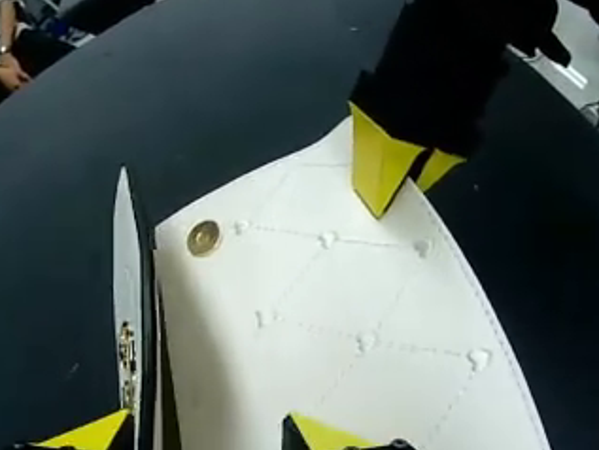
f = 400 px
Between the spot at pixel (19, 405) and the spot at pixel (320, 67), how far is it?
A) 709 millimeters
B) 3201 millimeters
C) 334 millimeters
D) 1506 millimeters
C
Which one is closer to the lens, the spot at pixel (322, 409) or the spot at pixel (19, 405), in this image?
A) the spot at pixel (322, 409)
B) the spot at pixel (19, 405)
A
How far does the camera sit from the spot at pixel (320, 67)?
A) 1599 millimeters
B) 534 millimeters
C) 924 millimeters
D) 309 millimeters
D
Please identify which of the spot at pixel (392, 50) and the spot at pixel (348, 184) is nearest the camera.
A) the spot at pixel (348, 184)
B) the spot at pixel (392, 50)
B
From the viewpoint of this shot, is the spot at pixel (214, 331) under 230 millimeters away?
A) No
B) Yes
B
